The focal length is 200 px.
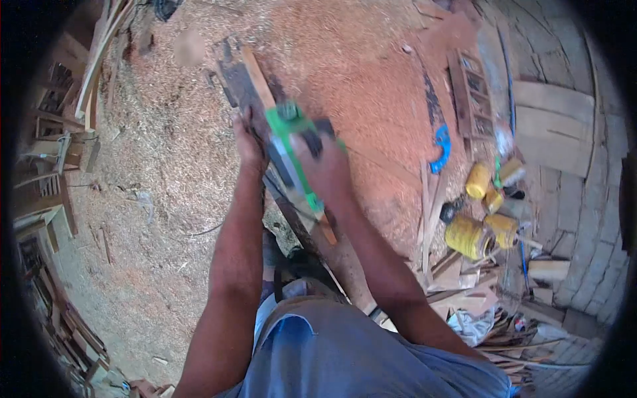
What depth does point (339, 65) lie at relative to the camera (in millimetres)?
475

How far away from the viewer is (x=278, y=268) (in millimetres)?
653

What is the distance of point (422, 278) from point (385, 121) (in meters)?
0.628

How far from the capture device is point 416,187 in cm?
64.9

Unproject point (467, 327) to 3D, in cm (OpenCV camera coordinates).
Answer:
(116.9, 101.5, 112.5)

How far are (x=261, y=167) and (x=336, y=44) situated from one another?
1.410 ft

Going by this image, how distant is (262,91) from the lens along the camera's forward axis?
0.430m

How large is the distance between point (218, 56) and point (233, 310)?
62.3 centimetres

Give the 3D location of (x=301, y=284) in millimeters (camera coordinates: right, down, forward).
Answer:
(-70, 247, 589)

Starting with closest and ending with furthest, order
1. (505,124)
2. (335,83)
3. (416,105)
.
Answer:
(335,83)
(416,105)
(505,124)

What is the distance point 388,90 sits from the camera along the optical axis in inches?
22.04

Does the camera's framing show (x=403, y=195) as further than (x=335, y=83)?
Yes

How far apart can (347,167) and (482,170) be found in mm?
724

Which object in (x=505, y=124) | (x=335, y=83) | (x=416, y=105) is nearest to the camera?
(x=335, y=83)

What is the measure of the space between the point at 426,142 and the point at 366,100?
0.856 feet

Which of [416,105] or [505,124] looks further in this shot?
[505,124]

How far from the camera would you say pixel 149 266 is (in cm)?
94.8

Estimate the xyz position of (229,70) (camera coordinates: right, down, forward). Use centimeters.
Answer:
(-26.1, -36.9, 42.6)

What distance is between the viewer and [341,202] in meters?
0.323

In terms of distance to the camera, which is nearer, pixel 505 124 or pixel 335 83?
pixel 335 83

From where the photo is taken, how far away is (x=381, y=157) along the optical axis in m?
0.584

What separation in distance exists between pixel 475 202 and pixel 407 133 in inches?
22.41

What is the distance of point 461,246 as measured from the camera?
0.679 m
